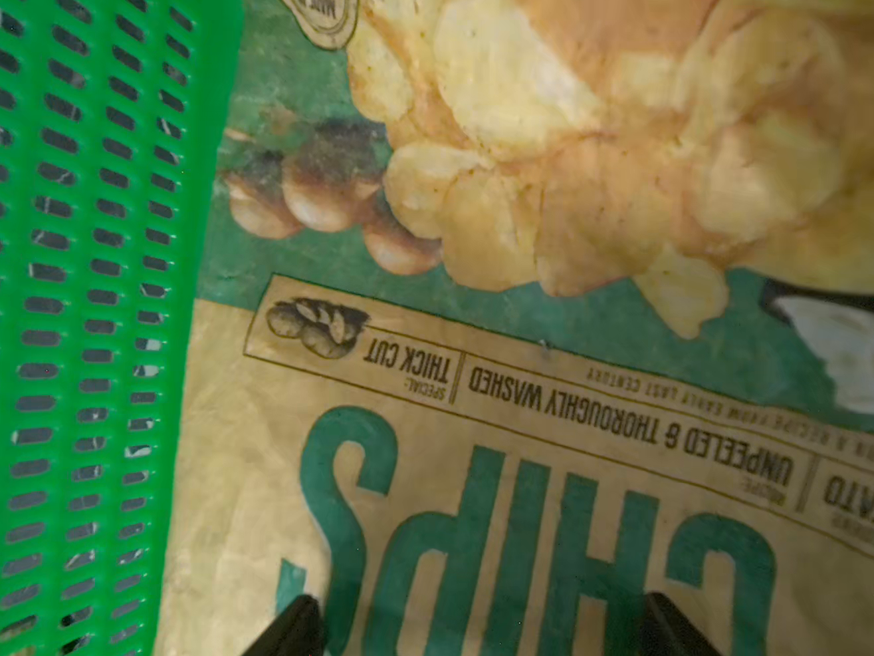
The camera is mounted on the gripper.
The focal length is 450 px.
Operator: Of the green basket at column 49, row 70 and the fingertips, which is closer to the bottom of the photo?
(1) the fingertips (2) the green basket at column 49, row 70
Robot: (1) the fingertips
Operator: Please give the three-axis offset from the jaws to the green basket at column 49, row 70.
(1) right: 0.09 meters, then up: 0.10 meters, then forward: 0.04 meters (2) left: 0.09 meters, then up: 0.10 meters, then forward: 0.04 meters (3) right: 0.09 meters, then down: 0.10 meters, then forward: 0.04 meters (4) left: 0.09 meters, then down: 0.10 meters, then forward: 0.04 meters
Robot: (2) left: 0.09 meters, then up: 0.10 meters, then forward: 0.04 meters
